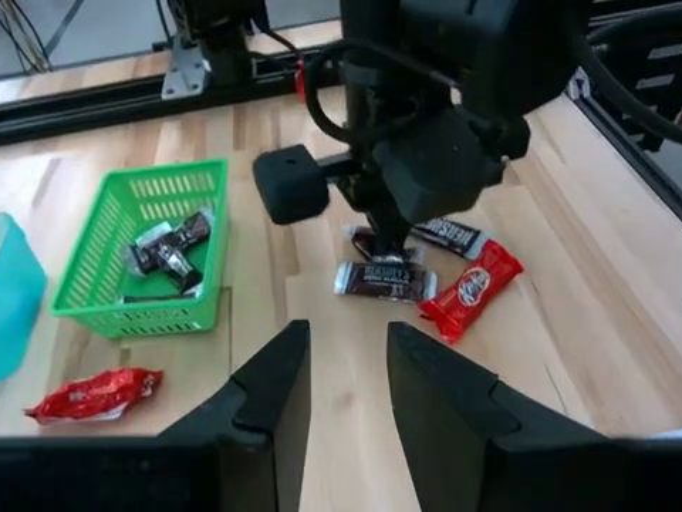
If the hand keeps moving straight where it points, how far until the fingertips are level with the green basket seen at 148,196?
=> 12.4 inches
distance left right from fingers to the green basket seen at 148,196?
=> 6.2 inches to the left
